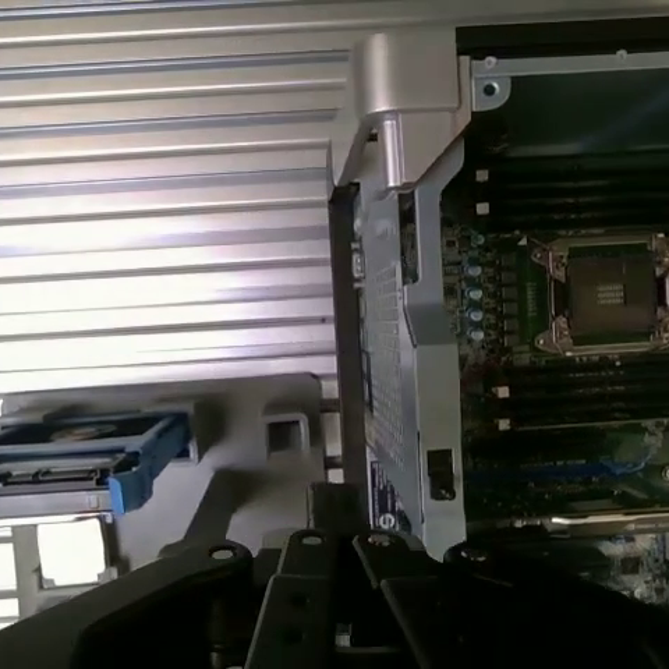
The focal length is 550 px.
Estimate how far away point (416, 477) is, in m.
0.220
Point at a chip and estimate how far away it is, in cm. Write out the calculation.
Location: (613, 289)
Edge pixels: (569, 298), (656, 292)
Size in pixels = sqrt((656 - 569)**2 + (298 - 292)**2) = 87 px
True size ~ 5.7 cm
Distance from the camera = focal length * true size / size in pixels = 550 * 5.7 / 87 = 36.0 cm
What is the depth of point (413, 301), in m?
0.222
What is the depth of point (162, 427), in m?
0.302
